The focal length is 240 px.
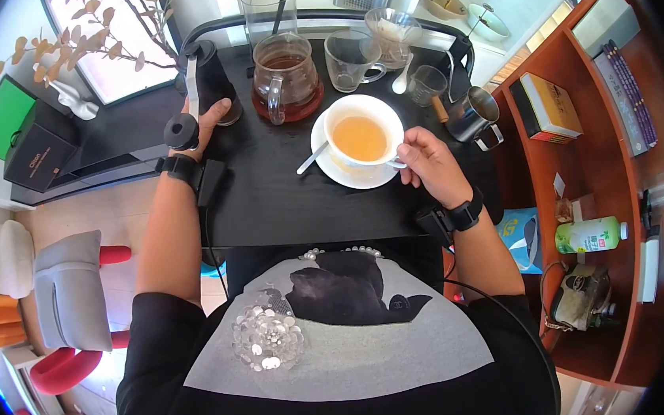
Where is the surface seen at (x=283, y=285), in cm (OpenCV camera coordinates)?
(-5.1, 8.3, 24.9)

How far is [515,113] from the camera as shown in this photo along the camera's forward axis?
1.715ft

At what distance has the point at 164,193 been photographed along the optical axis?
0.833 feet

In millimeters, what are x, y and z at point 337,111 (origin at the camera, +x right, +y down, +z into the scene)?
(7, -123, 297)

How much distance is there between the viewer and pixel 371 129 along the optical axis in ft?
0.976

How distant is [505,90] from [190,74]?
78.1cm

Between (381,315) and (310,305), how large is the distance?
6.7 cm

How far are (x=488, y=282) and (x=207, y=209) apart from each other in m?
0.408

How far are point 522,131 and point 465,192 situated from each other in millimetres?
488

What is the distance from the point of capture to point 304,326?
20.0 cm

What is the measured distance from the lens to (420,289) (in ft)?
0.738

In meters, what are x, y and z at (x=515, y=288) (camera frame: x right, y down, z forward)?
(0.275, 0.121, 0.271)

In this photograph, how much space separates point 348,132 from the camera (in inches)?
11.82

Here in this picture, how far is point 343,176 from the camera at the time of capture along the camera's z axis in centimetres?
35.1

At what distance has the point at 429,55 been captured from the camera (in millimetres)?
432

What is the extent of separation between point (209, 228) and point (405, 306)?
286 millimetres

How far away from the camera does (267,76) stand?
283 millimetres
